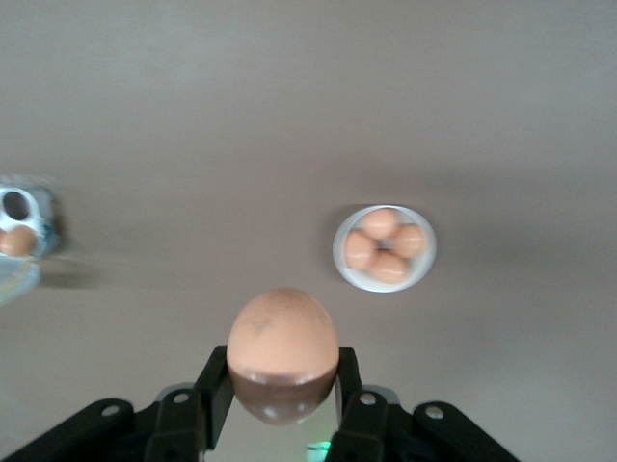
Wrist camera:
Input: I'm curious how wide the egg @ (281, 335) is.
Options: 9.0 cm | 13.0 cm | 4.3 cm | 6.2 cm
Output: 4.3 cm
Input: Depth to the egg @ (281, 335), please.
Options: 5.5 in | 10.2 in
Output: 5.5 in
